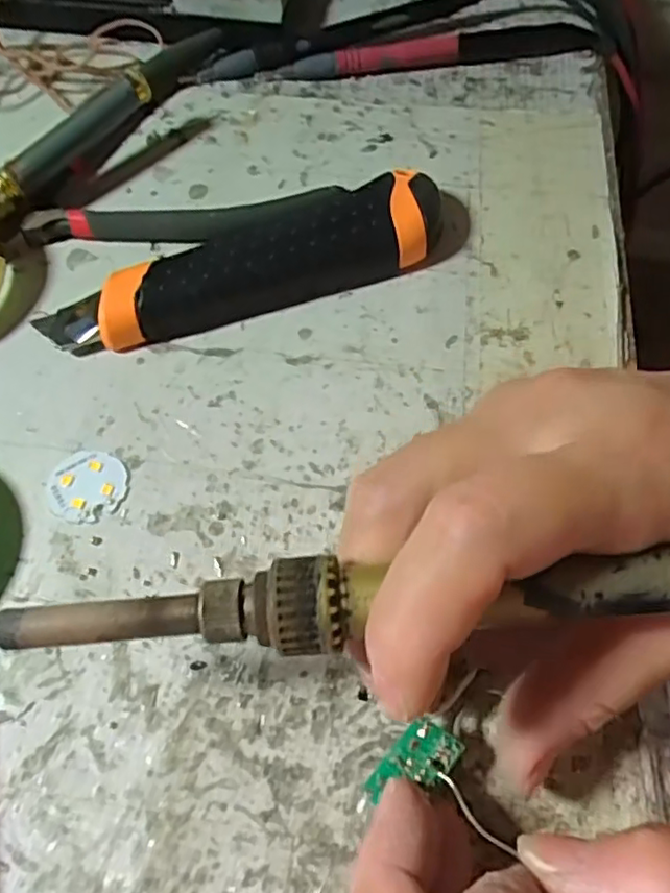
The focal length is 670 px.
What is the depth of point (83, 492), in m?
0.205
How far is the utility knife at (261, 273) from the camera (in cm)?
24.1
